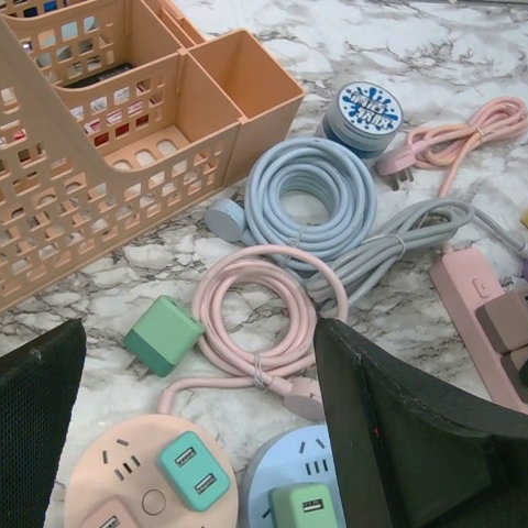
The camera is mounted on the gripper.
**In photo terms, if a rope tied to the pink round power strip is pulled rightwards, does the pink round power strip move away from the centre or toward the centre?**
toward the centre

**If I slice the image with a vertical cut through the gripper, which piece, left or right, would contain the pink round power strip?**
left

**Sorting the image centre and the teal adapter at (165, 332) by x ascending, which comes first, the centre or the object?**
the object

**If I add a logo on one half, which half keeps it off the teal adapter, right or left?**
right

